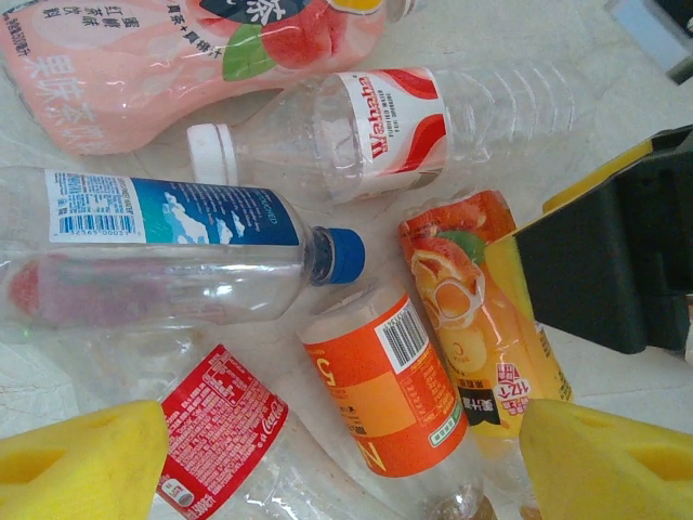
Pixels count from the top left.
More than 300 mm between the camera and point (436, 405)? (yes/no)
No
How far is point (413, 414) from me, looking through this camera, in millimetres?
191 mm
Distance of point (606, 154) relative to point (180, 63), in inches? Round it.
12 in
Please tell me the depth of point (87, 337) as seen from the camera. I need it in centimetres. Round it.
21 cm
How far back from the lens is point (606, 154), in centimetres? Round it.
32 cm
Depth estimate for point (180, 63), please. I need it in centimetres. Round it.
18 cm
